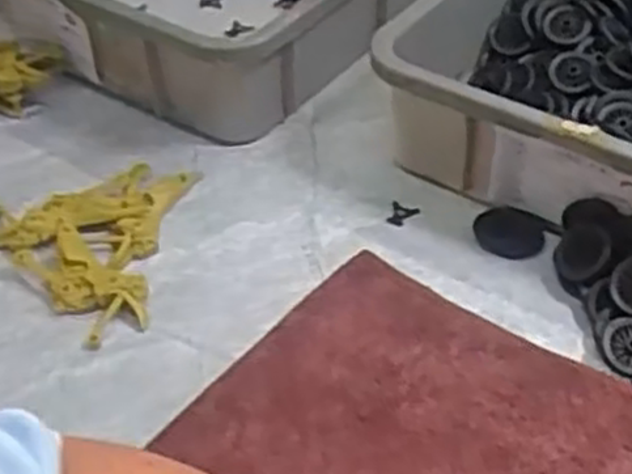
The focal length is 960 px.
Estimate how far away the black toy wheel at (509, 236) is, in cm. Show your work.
Opposite edges: (472, 229), (546, 229)
True size ≈ 5.1 cm
Size in pixels = 546 - 472 = 74 px
Distance = focal length * true size / size in pixels = 960 * 5.1 / 74 = 66.2 cm
